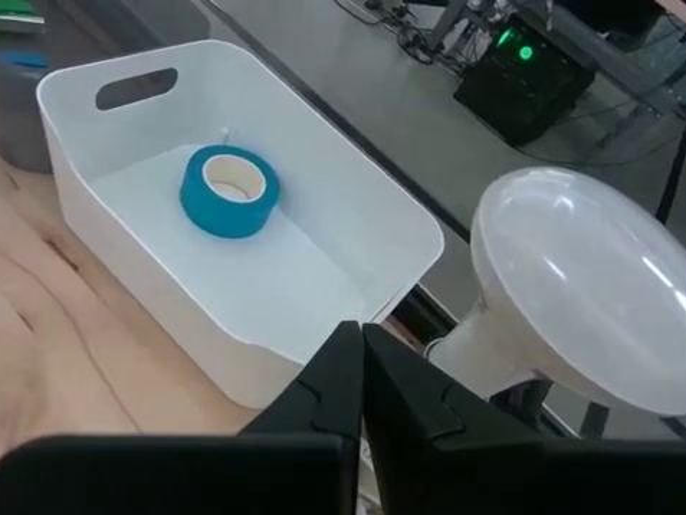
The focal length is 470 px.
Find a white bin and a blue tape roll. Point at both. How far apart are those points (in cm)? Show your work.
White bin: pixel (250, 297), depth ≈ 29.2 cm
Blue tape roll: pixel (227, 217), depth ≈ 29.7 cm
Difference in the image plane ≈ 5.2 cm
Depth difference = 29.7 − 29.2 = 0.5 cm
Straight-line distance = √(difference in the image plane² + depth difference²) = √(5.2² + 0.5²) = 5.2 cm
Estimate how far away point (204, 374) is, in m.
0.254
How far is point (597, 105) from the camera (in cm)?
298.4
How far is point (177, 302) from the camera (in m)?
0.224
